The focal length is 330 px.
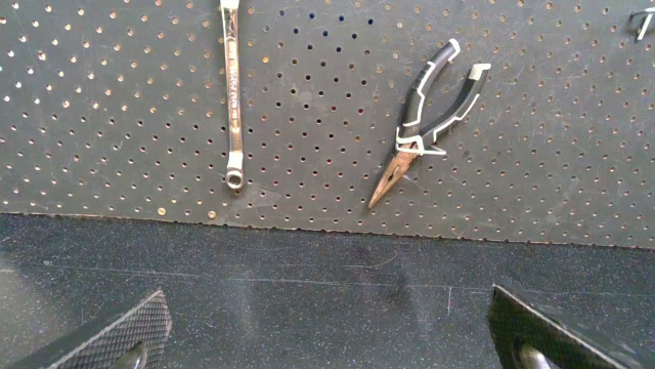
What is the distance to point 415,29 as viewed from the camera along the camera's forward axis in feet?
0.959

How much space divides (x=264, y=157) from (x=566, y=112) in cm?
29.9

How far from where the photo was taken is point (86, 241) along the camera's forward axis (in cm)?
31.9

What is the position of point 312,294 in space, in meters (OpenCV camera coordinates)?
(-0.007, 0.095, 0.288)

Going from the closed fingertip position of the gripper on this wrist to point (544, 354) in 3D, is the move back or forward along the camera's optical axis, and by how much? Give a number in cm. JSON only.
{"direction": "back", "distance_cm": 3.0}

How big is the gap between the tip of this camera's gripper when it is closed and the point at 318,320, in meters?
0.184

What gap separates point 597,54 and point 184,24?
1.225ft

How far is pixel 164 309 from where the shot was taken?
99mm

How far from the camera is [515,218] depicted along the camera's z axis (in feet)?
1.187

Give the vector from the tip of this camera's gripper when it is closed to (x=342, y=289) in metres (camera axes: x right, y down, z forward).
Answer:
(0.019, 0.057, 0.199)

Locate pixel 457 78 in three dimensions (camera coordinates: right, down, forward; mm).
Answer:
(128, -100, 309)

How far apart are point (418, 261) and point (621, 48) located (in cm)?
27.1

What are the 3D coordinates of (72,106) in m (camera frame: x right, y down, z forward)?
(-0.231, -0.074, 0.306)

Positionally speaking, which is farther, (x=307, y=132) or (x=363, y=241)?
(x=363, y=241)

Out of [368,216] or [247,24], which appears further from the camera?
[368,216]

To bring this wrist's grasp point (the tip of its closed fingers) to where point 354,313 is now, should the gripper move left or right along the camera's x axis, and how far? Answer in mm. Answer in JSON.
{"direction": "right", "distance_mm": 28}

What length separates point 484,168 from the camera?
342mm

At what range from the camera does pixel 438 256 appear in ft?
1.121

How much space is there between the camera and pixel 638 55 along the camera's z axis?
303mm

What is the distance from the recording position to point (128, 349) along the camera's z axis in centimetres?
8.3

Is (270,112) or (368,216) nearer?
(270,112)

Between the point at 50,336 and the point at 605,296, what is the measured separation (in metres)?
0.470

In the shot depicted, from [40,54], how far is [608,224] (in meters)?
0.594

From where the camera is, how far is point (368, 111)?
1.041 feet

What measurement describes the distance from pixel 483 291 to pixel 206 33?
34.1 centimetres
